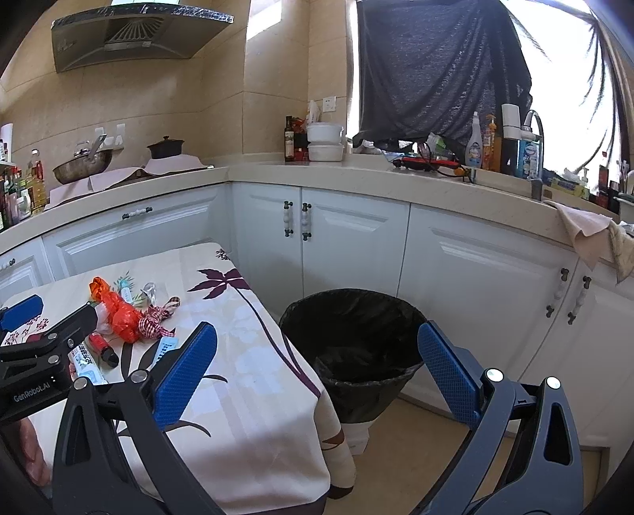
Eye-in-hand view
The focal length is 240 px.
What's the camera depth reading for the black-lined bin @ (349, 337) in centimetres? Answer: Roughly 53.1cm from the viewpoint.
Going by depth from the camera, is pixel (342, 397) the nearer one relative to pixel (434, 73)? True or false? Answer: True
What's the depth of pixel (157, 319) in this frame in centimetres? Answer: 28.1cm from the camera.
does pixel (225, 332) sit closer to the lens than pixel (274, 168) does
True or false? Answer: True
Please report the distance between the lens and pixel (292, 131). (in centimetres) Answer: Depth: 107.5cm.
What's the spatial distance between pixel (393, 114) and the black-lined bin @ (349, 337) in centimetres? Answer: They're about 105.2cm apart.
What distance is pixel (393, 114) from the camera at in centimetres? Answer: 102.0cm.
